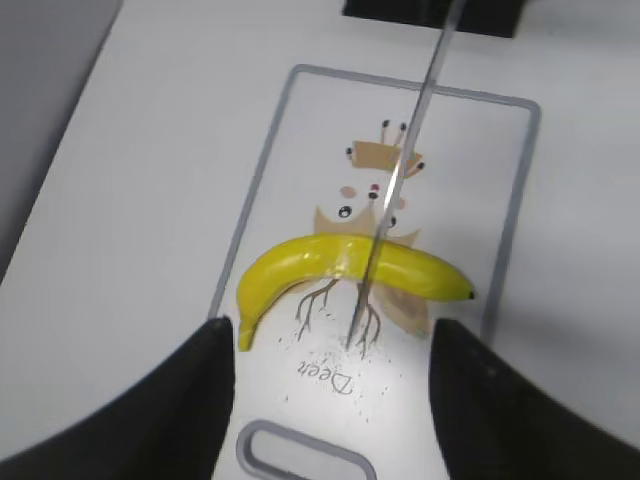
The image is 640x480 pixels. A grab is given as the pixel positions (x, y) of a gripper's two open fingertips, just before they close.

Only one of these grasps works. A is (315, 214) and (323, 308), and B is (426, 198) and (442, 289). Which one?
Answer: A

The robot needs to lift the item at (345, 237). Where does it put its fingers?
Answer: [[332, 223], [347, 297]]

